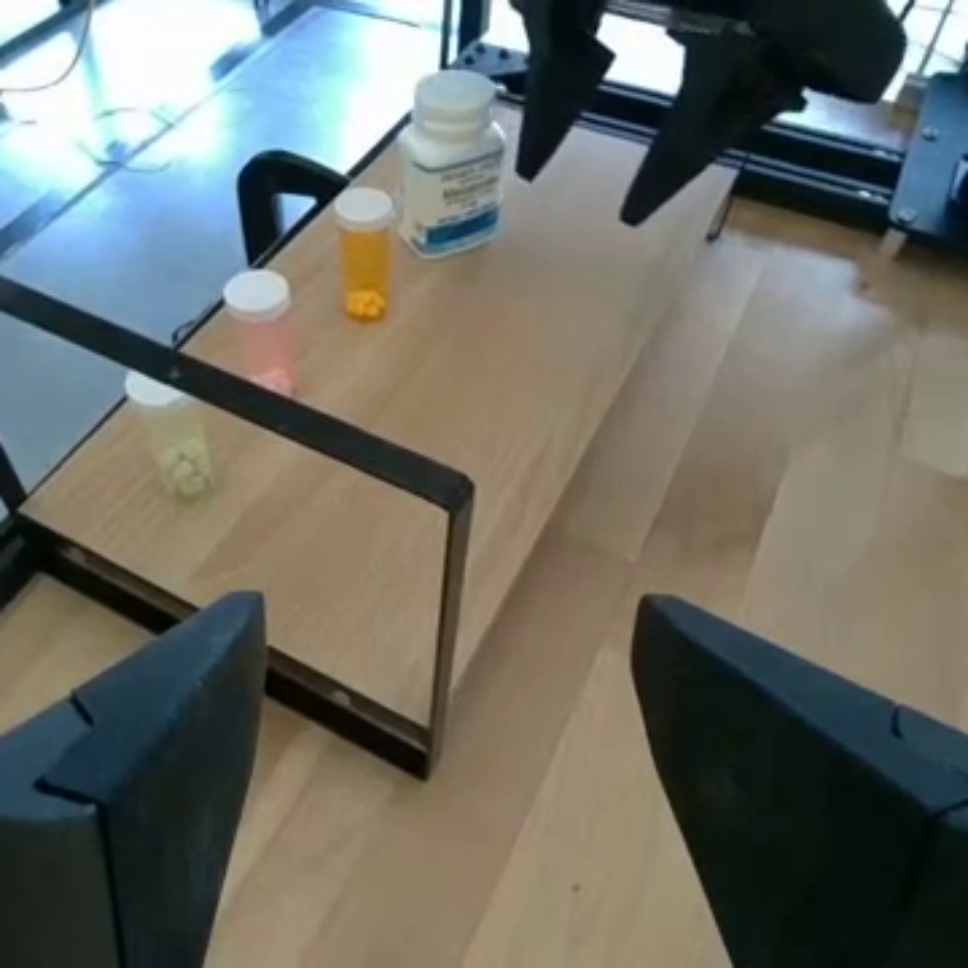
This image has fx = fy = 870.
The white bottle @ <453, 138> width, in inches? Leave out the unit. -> 2.0
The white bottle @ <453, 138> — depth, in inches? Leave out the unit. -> 16.5
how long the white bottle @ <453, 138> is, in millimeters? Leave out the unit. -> 89
